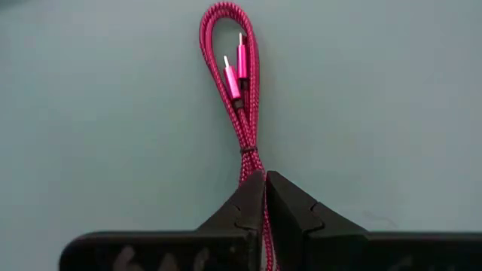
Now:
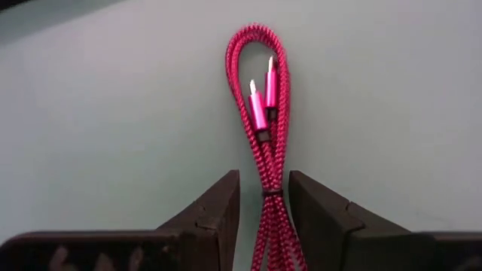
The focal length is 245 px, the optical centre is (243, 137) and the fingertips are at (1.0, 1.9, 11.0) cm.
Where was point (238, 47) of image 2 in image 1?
[211, 22]
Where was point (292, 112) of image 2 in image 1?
[259, 87]
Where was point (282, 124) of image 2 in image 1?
[253, 93]
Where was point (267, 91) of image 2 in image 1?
[239, 63]
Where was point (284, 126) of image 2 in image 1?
[255, 94]
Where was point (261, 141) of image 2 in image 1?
[237, 108]
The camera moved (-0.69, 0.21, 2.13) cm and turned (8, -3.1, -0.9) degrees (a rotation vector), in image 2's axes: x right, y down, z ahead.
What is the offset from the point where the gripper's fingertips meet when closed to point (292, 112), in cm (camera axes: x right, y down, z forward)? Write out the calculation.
Same point in image 1: (259, 87)
Lens distortion: small
With the camera's turn undone = (259, 87) rotated by (-8, 3.1, 0.9) degrees = (272, 122)
Disparity in x = 272 − 292 = -20 px
Pixels from centre = 272 − 243 = 29 px
Depth = (focal length × move right − pixels from centre × move ahead) ÷ disparity = (245 × (-0.69) − 29 × 2.13) ÷ (-20) = (-169.05 − 61.77) ÷ (-20) = -230.82 ÷ (-20) = 11.5 cm
Right of the camera = (x − centre x) × depth ÷ focal length = (292 − 243) × 11.5 ÷ 245 = 2.3 cm
Down from the camera = (y − centre y) × depth ÷ focal length = (112 − 137) × 11.5 ÷ 245 = -1.2 cm
From the fingertips = (right, down, depth) − fingertips = (2.3, -1.2, 11.5) − (1.0, 1.9, 11.0) = (1.3, -3.1, 0.5) cm
Between the fingers? no
